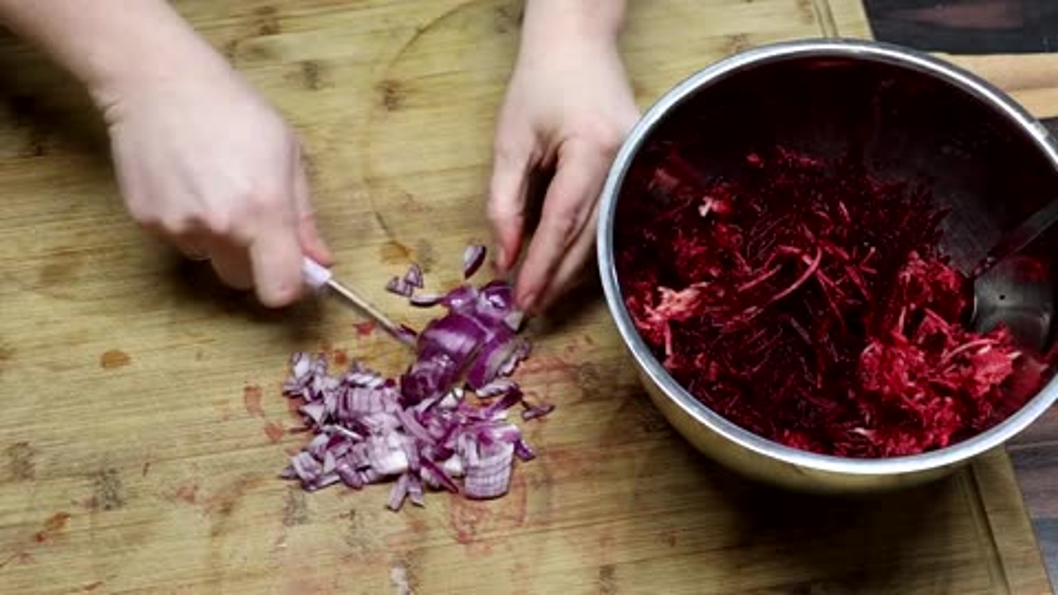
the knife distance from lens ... 1081 mm
